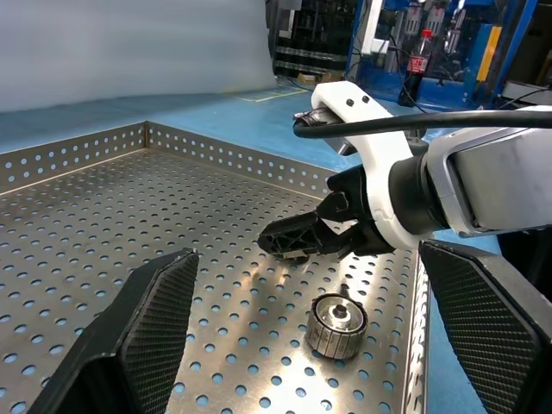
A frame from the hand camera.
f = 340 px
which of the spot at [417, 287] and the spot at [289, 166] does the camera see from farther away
the spot at [289, 166]

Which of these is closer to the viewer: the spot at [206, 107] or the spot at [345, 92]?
the spot at [345, 92]

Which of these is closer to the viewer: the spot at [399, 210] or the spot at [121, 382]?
the spot at [121, 382]

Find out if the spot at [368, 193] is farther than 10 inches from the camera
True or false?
false

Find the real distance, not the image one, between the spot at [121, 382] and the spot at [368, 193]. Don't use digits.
seven inches

